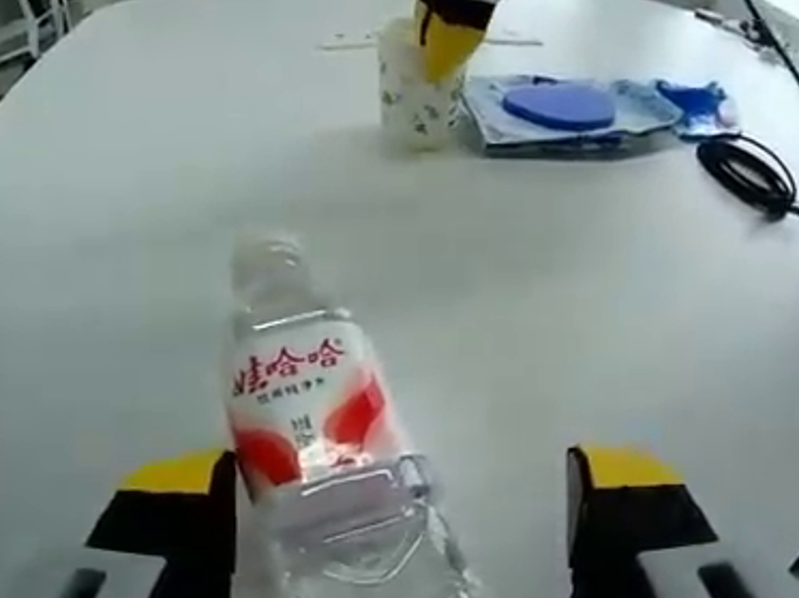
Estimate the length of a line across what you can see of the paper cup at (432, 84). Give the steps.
True size ≈ 5.5 cm
Opposite edges: (379, 86), (463, 83)
Size in the image = √((463 − 379)² + (86 − 83)²) = 84 px
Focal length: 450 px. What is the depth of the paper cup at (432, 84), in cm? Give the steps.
Depth = focal length × true size / size in the image = 450 × 5.5 / 84 = 29.5 cm
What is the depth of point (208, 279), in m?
0.215
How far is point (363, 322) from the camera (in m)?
0.204
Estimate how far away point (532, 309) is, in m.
0.214
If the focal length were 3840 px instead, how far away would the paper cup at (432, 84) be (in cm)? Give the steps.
Depth = focal length × true size / size in the image = 3840 × 5.5 / 84 = 251.4 cm
